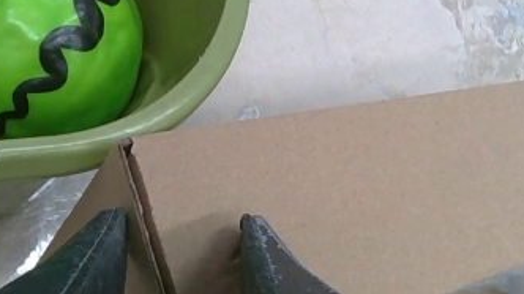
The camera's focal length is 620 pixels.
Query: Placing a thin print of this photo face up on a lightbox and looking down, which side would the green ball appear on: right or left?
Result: Left
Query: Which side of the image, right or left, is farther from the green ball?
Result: Right
